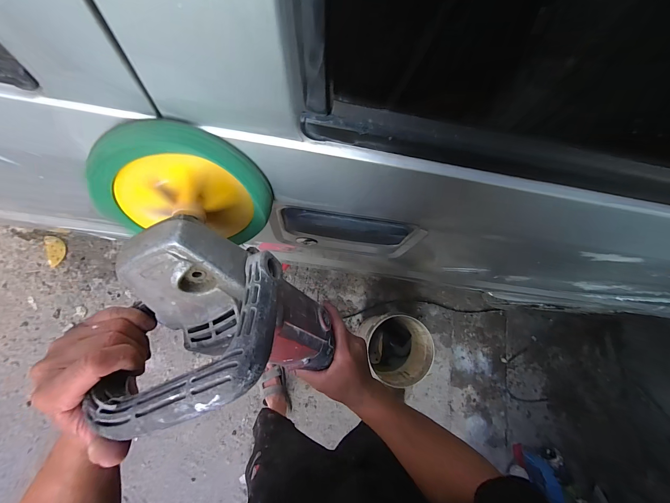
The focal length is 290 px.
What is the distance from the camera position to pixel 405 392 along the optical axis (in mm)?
1268

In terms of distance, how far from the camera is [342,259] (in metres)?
1.313

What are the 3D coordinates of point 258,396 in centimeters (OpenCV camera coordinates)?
(-31.2, 59.0, 117.3)

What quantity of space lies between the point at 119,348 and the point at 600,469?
6.824ft

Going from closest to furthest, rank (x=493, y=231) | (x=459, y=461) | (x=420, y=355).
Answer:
(x=459, y=461) < (x=493, y=231) < (x=420, y=355)

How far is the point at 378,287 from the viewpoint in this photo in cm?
131.7

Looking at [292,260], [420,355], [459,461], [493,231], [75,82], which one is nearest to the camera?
[75,82]

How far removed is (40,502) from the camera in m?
0.260

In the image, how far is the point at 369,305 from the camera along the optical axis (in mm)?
1318

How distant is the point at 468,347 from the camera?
4.425 ft

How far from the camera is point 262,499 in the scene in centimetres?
58.2

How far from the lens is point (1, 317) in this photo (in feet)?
3.801

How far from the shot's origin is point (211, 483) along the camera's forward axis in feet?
3.648

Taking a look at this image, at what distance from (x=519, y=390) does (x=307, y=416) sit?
1004 mm

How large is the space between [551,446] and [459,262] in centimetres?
100.9

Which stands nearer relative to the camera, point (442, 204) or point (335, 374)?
point (335, 374)

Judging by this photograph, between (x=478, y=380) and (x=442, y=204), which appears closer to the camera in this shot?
(x=442, y=204)

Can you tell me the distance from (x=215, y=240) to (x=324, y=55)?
0.485 feet

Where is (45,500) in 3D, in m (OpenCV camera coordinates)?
(-0.260, 0.223, 0.259)

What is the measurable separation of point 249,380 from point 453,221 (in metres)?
1.116

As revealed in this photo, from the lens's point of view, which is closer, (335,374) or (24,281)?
(335,374)

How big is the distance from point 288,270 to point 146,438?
83.7 centimetres

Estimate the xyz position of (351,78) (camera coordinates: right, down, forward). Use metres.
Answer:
(0.042, -0.432, 0.724)
